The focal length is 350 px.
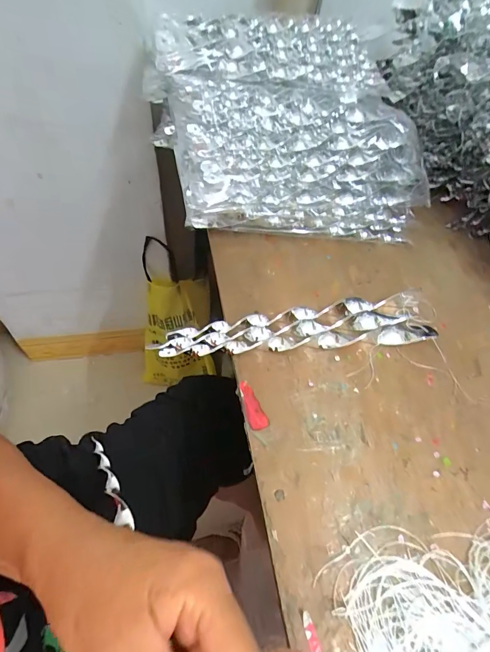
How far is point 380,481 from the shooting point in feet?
0.991

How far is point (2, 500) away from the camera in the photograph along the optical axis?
0.203 metres

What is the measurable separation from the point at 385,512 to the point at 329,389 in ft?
0.370

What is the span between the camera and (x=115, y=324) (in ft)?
3.511

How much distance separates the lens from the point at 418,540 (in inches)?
11.00

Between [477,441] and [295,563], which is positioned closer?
[295,563]

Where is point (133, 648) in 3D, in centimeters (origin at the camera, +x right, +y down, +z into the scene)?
(-4.5, 13.0, 14.2)

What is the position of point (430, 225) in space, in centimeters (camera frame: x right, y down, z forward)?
(26.5, -14.4, 50.6)

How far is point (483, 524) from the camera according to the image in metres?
0.292

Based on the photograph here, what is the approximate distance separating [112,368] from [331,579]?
4.228ft

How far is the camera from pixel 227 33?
437 millimetres

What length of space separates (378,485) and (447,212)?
1.373ft

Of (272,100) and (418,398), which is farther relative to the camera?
(272,100)

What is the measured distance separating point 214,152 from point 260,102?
0.305 ft

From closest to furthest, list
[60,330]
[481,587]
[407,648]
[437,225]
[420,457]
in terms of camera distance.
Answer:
[407,648]
[481,587]
[420,457]
[437,225]
[60,330]

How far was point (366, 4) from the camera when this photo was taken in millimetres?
595

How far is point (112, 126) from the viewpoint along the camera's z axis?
56.5 cm

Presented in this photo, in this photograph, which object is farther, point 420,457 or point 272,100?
point 272,100

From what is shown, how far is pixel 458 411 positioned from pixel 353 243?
0.783ft

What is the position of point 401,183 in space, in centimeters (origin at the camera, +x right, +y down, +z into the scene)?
(19.8, -18.1, 44.8)

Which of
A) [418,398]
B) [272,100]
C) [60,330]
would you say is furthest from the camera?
[60,330]

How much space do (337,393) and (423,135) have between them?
1.513 ft

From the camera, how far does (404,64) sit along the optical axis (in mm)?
591
